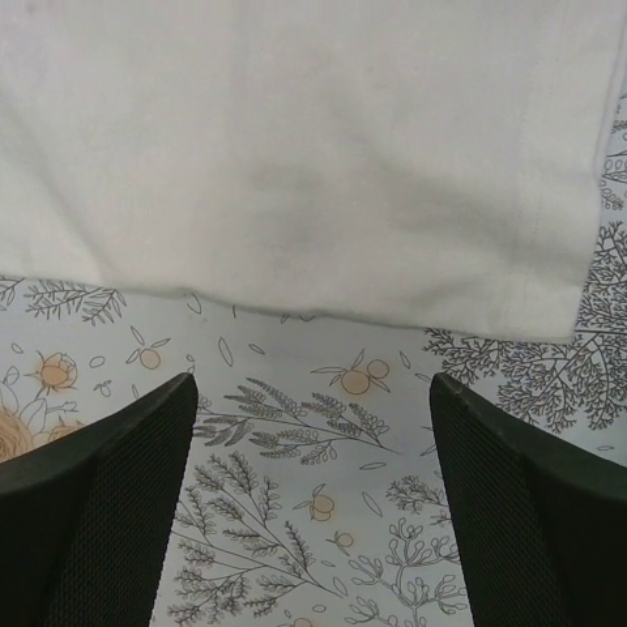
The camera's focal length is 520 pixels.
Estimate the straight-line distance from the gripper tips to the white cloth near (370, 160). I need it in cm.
8.9 centimeters
